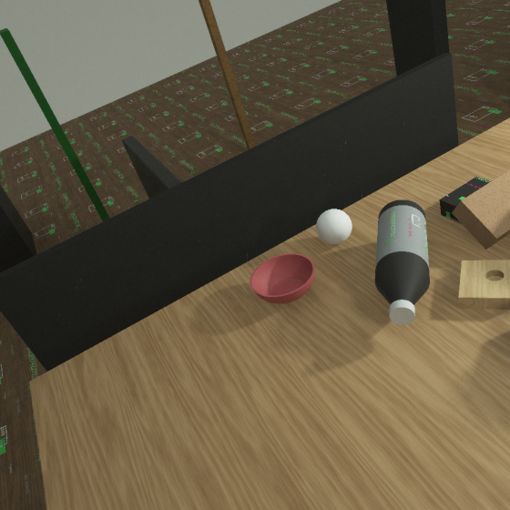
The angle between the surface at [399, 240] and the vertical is 88 degrees.
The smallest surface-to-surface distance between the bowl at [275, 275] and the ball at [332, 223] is 0.056 m.
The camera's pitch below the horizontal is 34 degrees.
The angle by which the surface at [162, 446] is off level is 0 degrees.
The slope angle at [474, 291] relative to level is 0 degrees.
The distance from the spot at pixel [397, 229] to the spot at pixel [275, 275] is 0.200 m.
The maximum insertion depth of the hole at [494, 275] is 0.010 m.
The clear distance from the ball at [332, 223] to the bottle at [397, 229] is 0.044 m.
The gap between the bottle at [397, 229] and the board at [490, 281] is 0.036 m.
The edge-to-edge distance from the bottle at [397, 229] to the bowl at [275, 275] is 0.087 m.
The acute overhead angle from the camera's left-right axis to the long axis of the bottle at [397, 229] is 77 degrees.
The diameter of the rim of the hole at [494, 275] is 0.022 m.
